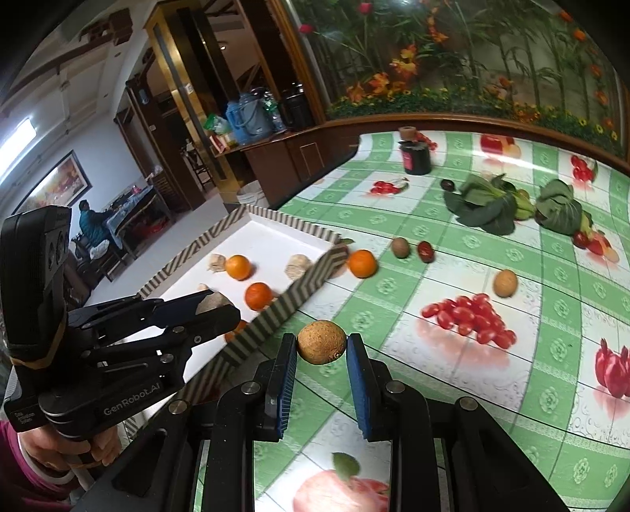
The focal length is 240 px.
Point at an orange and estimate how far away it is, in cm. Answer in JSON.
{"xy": [362, 262], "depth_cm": 25.5}
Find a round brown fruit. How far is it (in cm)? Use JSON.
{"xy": [322, 338], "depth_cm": 11.3}
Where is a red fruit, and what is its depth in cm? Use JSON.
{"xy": [445, 320], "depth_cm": 19.8}
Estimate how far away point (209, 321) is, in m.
0.146
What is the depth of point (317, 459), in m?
0.146
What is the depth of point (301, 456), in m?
0.151
